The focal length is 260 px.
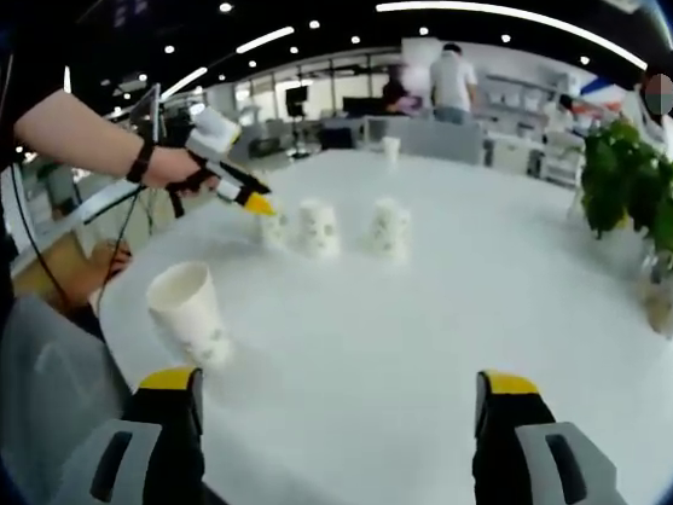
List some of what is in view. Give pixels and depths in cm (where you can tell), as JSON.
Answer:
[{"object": "small cup", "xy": [392, 150], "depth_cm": 94.6}, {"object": "potted plant", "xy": [636, 205]}]

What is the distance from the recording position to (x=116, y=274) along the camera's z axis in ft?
1.371

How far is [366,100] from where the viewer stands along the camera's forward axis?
454.1 centimetres

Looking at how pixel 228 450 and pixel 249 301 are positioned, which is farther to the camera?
pixel 249 301

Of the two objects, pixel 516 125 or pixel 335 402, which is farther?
pixel 516 125

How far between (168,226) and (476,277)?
0.732 metres

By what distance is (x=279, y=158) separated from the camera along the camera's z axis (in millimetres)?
4935

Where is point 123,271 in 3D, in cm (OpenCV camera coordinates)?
(-47.4, 3.7, 42.6)

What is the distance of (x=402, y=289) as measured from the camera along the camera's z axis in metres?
0.326

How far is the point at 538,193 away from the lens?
0.642 meters

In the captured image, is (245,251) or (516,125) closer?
(245,251)

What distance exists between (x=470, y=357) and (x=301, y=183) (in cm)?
67.7

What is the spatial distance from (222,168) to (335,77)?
5.690 metres

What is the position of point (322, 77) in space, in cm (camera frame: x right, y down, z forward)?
(-32.1, -386.9, 472.7)

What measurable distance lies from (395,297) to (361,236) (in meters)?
0.166

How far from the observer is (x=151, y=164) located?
291 mm

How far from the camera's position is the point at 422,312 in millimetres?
287

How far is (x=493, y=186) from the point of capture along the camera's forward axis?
2.225ft
